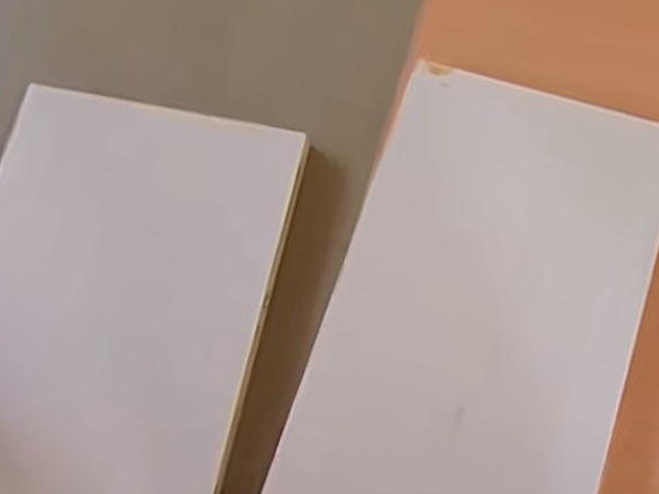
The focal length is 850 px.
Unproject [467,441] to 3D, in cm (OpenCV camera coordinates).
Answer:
(10.6, 14.8, 62.8)

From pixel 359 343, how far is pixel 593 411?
18.8cm

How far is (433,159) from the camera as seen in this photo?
2.318 feet

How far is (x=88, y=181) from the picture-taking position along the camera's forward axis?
727mm

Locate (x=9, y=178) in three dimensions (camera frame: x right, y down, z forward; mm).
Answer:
(-250, -52, 748)

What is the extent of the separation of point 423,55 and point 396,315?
0.755ft

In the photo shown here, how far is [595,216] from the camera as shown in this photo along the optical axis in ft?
2.179

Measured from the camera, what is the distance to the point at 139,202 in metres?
0.721

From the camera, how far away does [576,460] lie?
0.606 meters

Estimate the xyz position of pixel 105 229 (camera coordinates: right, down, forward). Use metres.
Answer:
(-0.170, -0.011, 0.714)

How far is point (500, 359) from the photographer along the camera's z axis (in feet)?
2.096

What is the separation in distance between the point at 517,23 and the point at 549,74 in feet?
0.162

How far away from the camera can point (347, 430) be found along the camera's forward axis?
0.640 metres

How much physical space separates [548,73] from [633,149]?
9.4 cm

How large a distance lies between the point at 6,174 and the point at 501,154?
401mm

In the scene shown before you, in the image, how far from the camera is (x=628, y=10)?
26.23 inches

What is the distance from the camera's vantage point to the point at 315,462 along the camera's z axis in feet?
2.084
